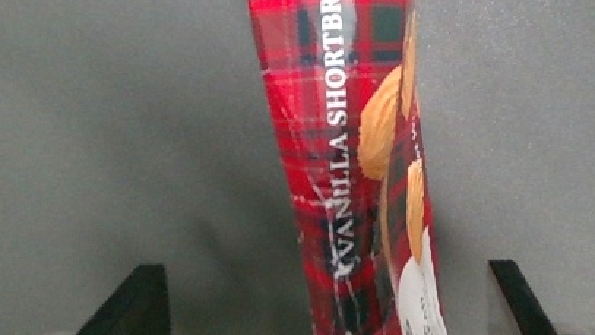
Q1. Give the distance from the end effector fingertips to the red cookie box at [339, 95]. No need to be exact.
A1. 3 in

